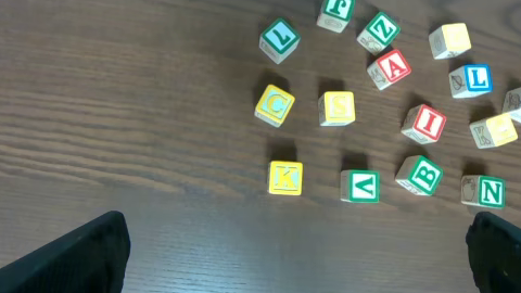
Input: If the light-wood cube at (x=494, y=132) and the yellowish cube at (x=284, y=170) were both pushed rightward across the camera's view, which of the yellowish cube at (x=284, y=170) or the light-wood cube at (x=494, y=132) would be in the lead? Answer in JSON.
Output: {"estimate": "the light-wood cube"}
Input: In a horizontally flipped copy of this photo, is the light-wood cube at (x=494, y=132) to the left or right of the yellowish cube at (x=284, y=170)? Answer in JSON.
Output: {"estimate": "left"}
